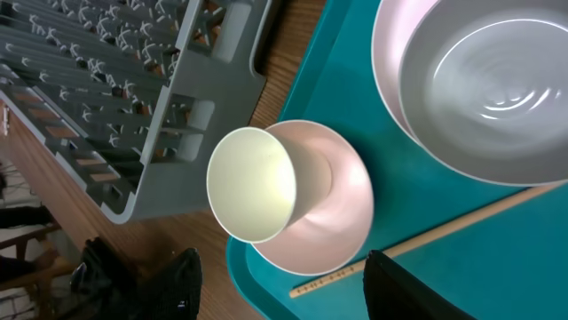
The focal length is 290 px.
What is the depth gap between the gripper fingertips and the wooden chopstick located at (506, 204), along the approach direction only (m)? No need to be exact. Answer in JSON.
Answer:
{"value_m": 0.09}
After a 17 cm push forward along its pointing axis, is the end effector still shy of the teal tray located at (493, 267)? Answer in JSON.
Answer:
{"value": false}
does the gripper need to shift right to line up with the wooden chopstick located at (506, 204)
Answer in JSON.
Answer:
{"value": true}
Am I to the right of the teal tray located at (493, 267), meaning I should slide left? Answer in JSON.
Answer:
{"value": false}
